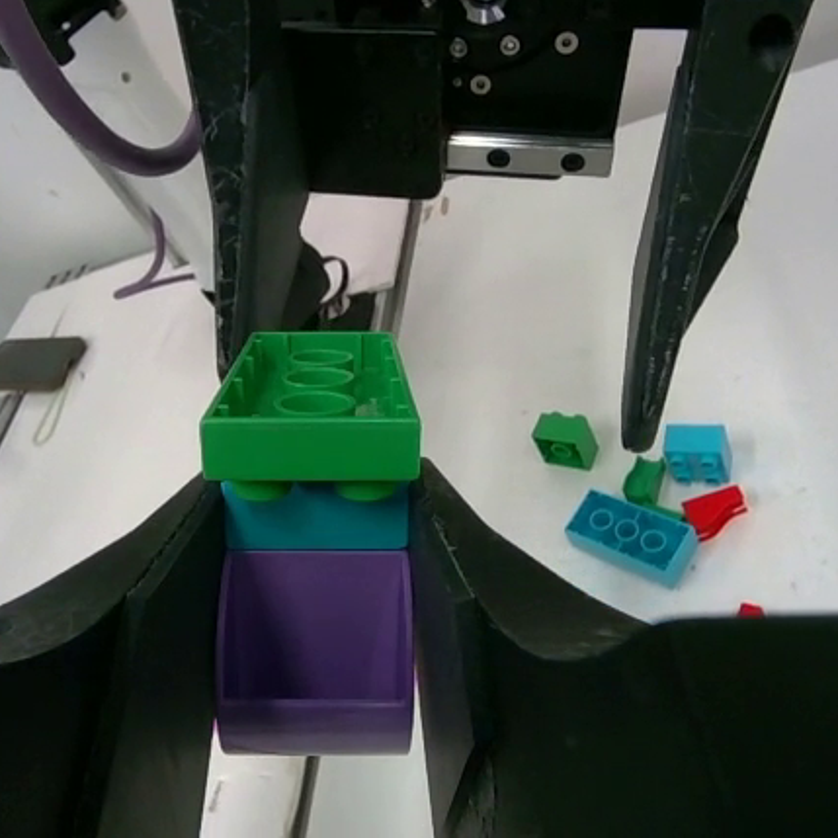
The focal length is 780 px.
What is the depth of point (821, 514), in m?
0.407
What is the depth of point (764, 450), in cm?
44.5
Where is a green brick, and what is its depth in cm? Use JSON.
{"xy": [260, 436], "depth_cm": 11.3}
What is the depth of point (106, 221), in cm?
107.1
